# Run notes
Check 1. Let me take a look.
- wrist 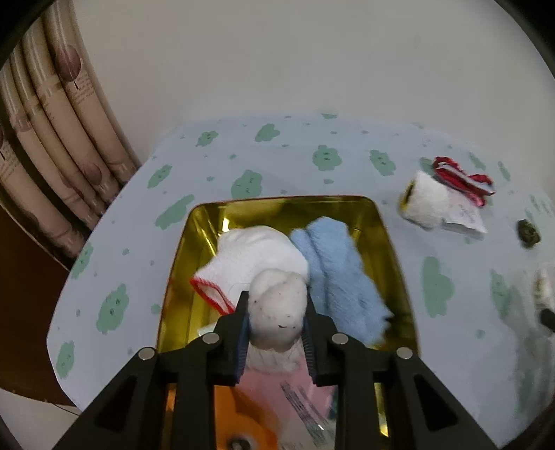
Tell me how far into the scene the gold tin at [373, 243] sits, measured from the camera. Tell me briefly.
The depth of the gold tin at [373, 243] is 18.2 cm.
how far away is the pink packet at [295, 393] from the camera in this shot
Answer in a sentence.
The distance between the lens and the pink packet at [295, 393] is 10.6 cm.
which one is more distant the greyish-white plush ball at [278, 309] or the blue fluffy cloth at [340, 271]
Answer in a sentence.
In terms of distance to the camera, between the greyish-white plush ball at [278, 309] and the blue fluffy cloth at [340, 271] the larger belongs to the blue fluffy cloth.
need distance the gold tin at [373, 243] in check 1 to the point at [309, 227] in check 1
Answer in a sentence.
The real-world distance between the gold tin at [373, 243] in check 1 and the point at [309, 227] in check 1 is approximately 6.2 cm.
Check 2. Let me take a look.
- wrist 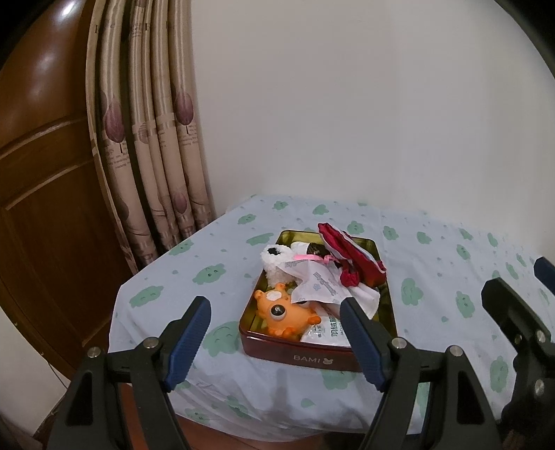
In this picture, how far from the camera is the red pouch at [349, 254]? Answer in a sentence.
Measured from the camera, the red pouch at [349, 254] is 25.7 cm away.
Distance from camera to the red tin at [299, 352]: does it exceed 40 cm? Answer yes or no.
No
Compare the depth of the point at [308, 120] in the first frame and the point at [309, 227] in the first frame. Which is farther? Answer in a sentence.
Ranking the point at [308, 120] in the first frame and the point at [309, 227] in the first frame by depth, the farther comes out as the point at [308, 120] in the first frame.
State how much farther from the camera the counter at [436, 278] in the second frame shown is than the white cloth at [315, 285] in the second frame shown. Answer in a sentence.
The counter at [436, 278] in the second frame shown is farther from the camera than the white cloth at [315, 285] in the second frame shown by 10.4 cm.
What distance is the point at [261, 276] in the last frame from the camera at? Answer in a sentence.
The distance from the camera to the point at [261, 276] in the last frame is 27.9 cm.
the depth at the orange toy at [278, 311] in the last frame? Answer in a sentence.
The distance from the camera to the orange toy at [278, 311] in the last frame is 20.6 cm.
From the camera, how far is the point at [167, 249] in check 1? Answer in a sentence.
The camera's distance to the point at [167, 249] in check 1 comes out to 22.8 cm.
